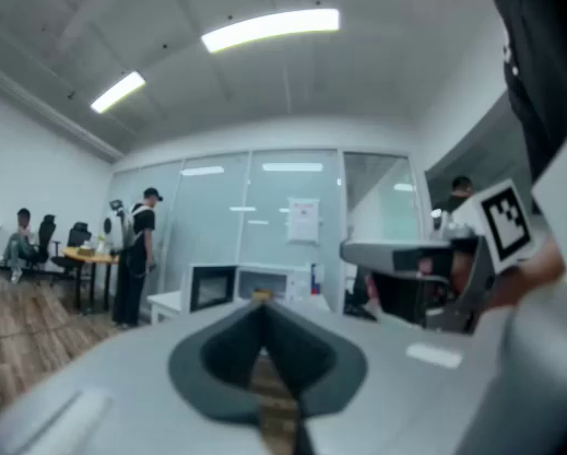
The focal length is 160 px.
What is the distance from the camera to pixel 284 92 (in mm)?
2084

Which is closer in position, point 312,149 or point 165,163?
point 312,149

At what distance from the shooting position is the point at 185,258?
1750mm

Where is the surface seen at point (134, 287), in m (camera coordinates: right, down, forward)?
(-1.681, 0.721, 1.399)

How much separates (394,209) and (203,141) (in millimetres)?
2672

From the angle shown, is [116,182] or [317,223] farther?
[116,182]

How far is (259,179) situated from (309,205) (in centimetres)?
64.2

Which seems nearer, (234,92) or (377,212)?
(377,212)

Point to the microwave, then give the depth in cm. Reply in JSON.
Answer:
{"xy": [256, 282], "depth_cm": 98.2}

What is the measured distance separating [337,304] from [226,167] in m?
1.985

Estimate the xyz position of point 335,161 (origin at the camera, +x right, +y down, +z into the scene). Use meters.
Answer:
(0.613, -0.749, 1.795)

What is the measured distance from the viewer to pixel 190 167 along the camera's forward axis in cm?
198.5

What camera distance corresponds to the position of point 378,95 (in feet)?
6.275

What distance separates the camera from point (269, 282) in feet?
3.260

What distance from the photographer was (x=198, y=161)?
1992mm

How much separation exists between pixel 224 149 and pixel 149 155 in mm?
1554

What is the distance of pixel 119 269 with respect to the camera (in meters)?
1.364

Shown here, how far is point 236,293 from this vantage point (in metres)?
0.870
